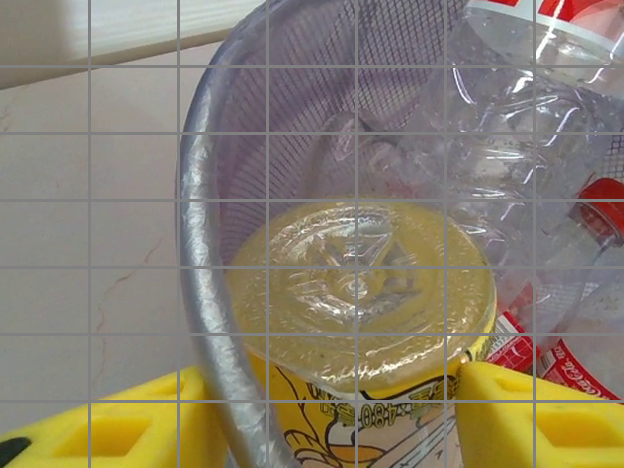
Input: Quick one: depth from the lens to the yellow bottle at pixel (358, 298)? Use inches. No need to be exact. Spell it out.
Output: four inches
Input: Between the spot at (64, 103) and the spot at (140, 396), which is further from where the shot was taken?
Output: the spot at (64, 103)
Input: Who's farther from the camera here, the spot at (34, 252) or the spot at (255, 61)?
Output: the spot at (34, 252)
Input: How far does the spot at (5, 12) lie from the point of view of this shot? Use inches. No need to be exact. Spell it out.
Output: sixteen inches
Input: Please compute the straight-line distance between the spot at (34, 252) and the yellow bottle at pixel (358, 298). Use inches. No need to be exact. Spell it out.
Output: fourteen inches
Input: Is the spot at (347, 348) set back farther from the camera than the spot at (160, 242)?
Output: no
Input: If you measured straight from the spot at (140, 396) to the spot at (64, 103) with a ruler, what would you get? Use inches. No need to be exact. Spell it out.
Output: eighteen inches
